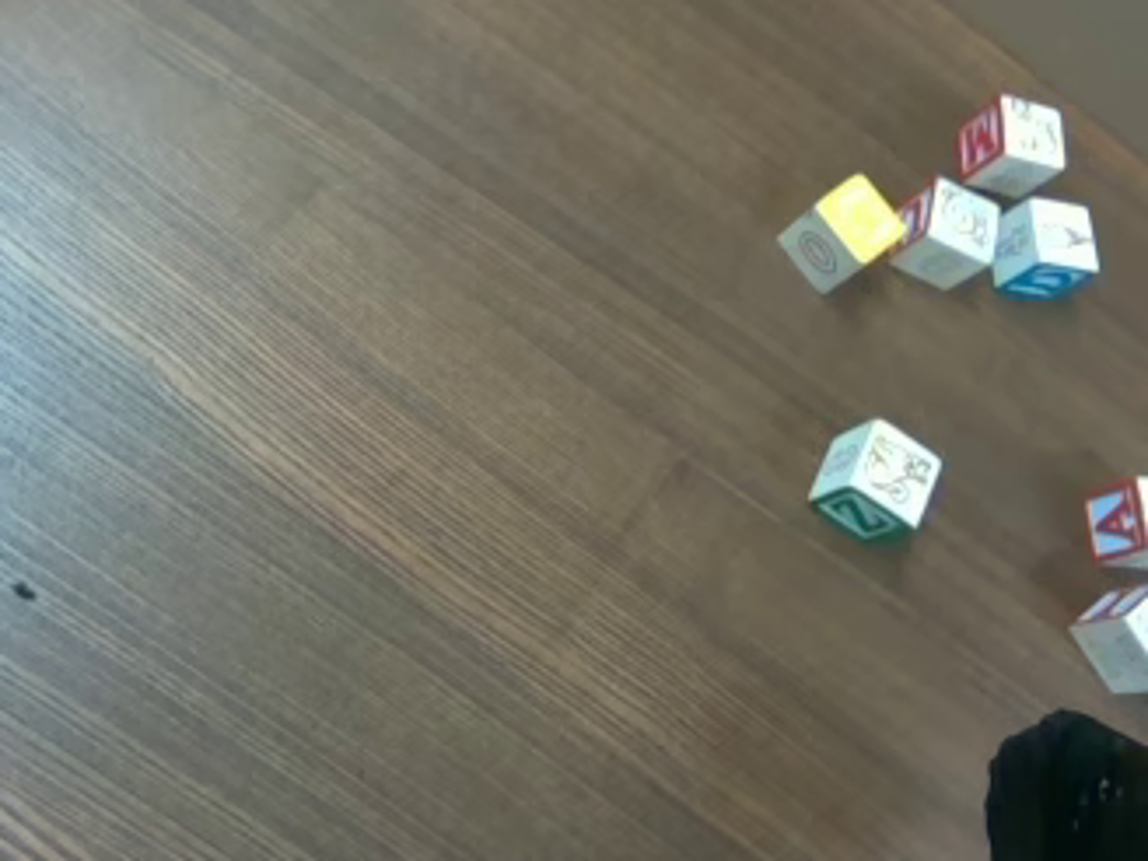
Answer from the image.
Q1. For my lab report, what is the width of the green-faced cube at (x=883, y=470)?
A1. approximately 39 mm

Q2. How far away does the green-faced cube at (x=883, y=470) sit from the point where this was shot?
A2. approximately 405 mm

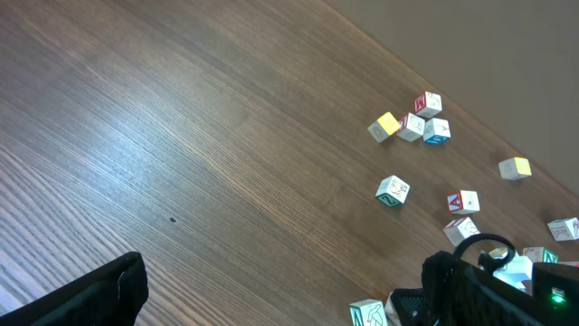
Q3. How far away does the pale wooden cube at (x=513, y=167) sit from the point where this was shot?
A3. approximately 495 mm

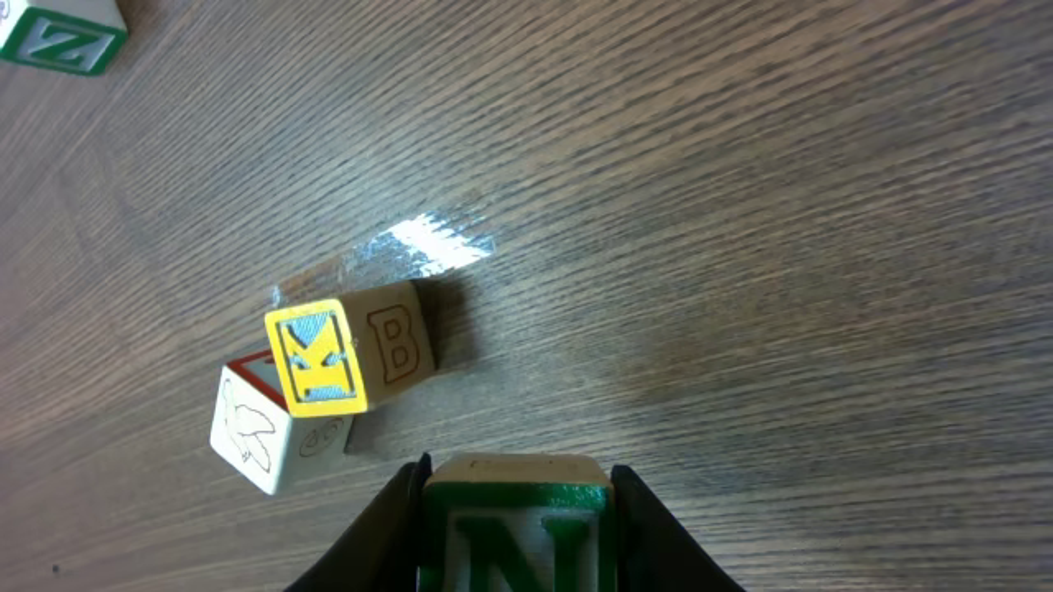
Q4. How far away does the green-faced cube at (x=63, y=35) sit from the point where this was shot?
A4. approximately 182 mm

